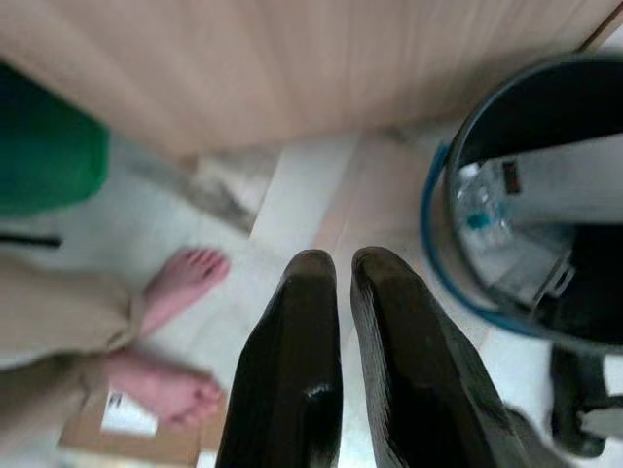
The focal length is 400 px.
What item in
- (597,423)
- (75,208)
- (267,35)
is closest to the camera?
(267,35)

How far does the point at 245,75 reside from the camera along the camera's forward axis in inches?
15.99

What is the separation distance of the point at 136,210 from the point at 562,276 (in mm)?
719

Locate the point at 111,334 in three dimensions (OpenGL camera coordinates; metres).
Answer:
(-0.262, -0.130, -0.508)

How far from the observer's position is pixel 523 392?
612mm

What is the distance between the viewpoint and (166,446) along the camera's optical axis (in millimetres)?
658

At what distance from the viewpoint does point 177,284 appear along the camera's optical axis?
0.663 metres

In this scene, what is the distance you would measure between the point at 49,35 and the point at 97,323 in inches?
11.90

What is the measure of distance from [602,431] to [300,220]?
1.760 feet

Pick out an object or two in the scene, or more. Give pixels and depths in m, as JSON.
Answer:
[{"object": "pale floor", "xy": [301, 196], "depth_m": 0.688}]

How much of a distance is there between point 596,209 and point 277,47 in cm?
41.3

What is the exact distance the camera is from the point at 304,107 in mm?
500

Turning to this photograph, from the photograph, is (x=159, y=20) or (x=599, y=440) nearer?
(x=159, y=20)

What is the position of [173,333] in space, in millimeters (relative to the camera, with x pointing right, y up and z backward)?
(-244, -174, -686)

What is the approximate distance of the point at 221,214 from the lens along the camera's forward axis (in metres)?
0.701

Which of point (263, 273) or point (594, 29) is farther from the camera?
point (263, 273)

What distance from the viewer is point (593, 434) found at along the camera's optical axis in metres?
0.559

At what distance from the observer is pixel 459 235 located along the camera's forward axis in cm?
37.3
